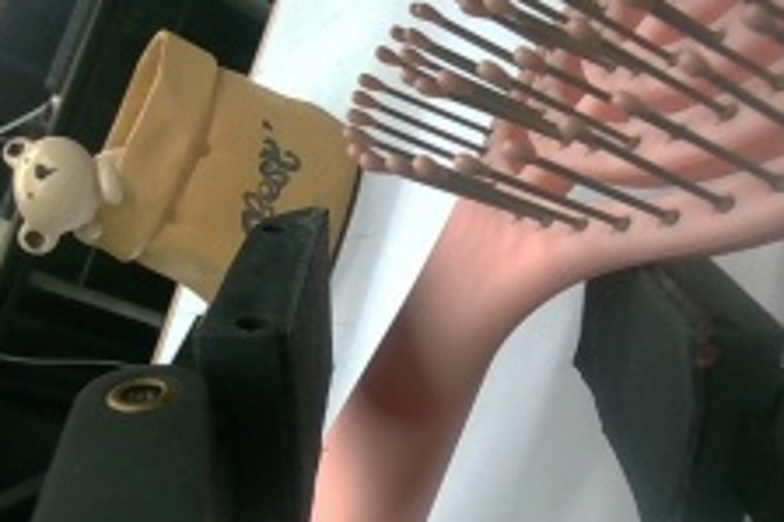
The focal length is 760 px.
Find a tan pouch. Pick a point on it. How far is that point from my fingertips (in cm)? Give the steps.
Where the fingertips would meet: at (455, 286), depth: about 10.8 cm
Tan pouch: at (232, 159), depth: about 24.4 cm
Forward = object depth - fingertip depth = 24.4 - 10.8 = 13.6 cm
Right of the fingertips: about -6.5 cm
Down from the fingertips: about -4.7 cm
Total distance = sqrt(forward^2 + right^2 + down^2) = sqrt(13.6^2 + (-6.5)^2 + (-4.7)^2) = 15.8 cm
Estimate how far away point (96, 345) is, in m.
1.616
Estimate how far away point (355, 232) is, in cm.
26.2
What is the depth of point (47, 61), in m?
1.661
